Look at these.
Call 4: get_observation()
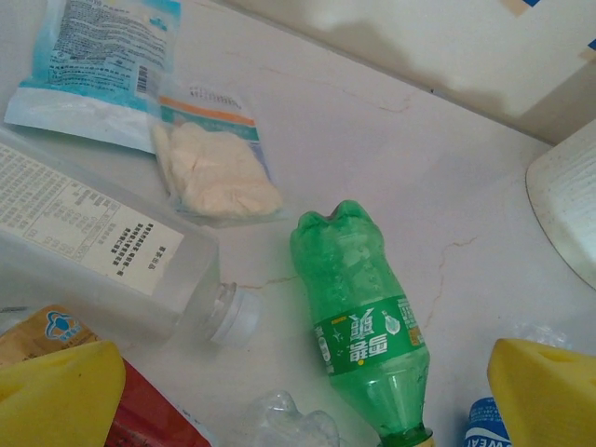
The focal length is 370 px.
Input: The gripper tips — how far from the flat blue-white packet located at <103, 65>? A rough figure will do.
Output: 243 mm
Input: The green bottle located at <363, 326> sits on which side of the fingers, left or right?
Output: right
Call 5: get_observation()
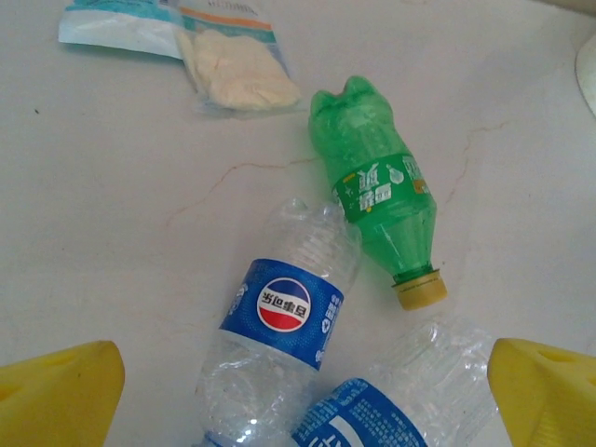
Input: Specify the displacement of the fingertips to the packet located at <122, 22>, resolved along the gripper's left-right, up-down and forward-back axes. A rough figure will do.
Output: 130 mm to the left, 89 mm up and 227 mm forward
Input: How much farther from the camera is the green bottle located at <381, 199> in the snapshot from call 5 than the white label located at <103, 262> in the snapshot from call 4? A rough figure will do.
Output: 73 mm
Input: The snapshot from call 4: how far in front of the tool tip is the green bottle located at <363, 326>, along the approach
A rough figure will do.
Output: 86 mm
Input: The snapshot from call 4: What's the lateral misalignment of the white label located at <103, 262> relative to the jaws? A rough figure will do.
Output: 82 mm to the left
